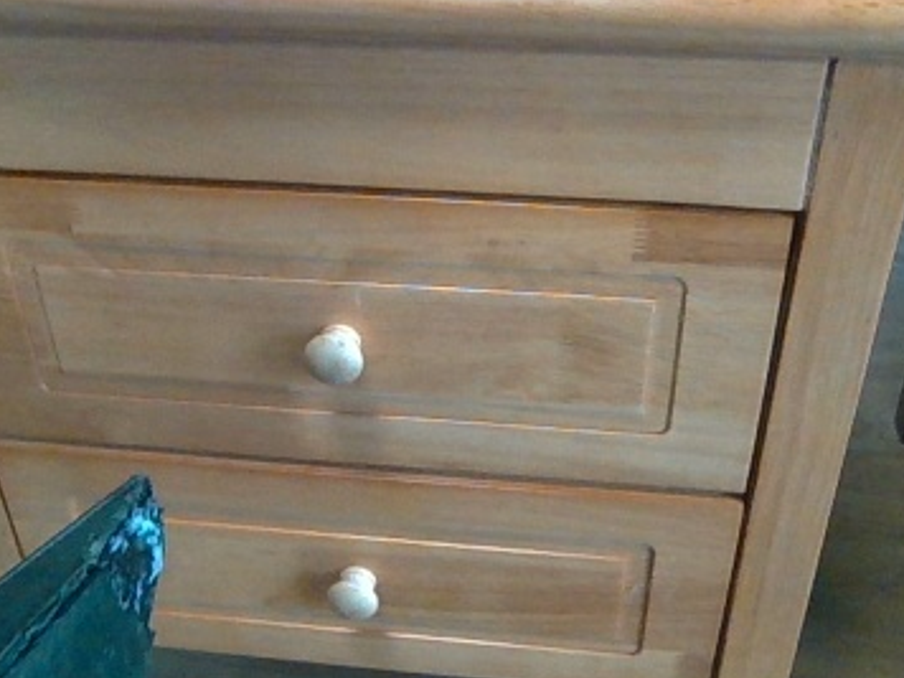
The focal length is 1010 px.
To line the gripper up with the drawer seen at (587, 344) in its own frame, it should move 4cm to the right and 17cm down.
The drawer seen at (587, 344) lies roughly 33cm from the fingertips.
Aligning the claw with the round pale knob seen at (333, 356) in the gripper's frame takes 7cm to the left and 17cm down.
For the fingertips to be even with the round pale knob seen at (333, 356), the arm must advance 28cm.
